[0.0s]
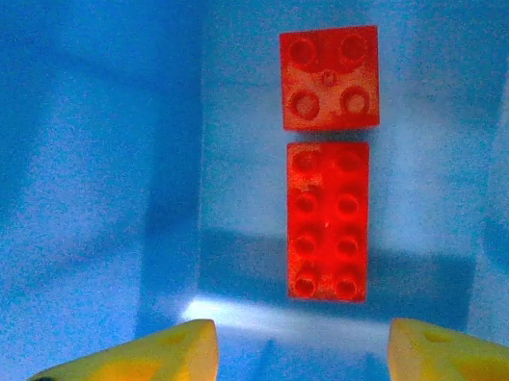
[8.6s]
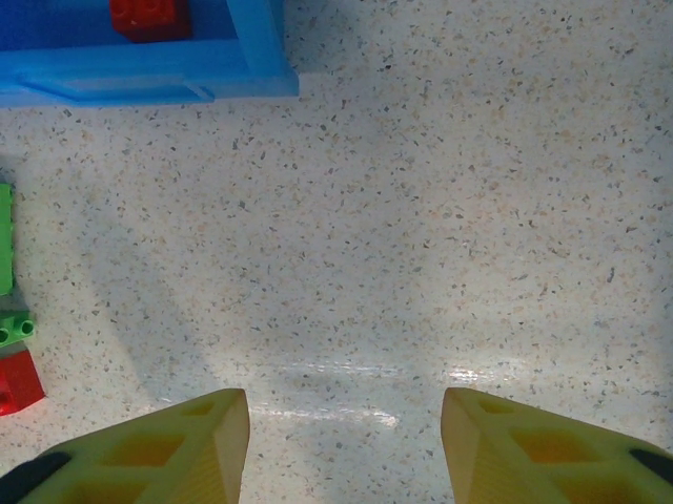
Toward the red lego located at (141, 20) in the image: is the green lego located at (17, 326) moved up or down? up
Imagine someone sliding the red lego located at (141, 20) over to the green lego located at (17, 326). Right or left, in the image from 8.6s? left
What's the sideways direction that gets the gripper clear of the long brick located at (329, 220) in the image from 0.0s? left
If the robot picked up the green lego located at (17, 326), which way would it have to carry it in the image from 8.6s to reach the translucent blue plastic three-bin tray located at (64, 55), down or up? up
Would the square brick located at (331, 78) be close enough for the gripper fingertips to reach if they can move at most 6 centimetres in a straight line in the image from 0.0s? No.
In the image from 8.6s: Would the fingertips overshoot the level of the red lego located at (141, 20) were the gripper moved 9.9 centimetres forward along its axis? No.
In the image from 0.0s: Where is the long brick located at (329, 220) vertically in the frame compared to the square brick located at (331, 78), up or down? down
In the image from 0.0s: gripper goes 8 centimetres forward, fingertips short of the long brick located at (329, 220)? No.
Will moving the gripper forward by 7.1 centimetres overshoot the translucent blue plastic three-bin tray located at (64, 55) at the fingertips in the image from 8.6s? No.
